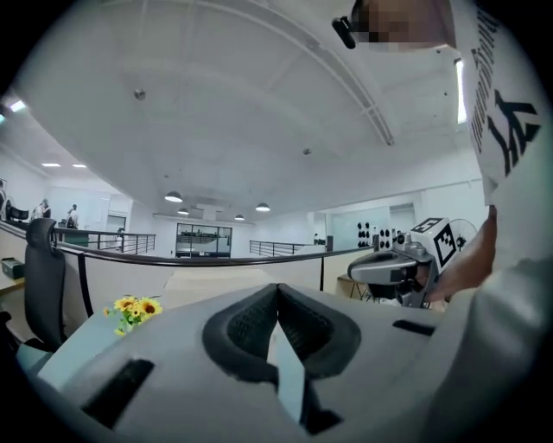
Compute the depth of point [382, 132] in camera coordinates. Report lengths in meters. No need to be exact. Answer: 2.1 metres
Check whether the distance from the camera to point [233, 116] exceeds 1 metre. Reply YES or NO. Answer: YES
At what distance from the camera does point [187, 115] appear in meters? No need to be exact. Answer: 2.0 metres
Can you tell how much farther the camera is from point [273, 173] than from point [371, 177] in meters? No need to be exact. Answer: 1.8 metres
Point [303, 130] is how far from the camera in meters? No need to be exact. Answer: 2.6 metres
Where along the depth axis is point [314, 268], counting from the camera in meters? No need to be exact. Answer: 1.2 metres
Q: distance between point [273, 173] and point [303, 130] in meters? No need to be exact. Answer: 2.1 metres
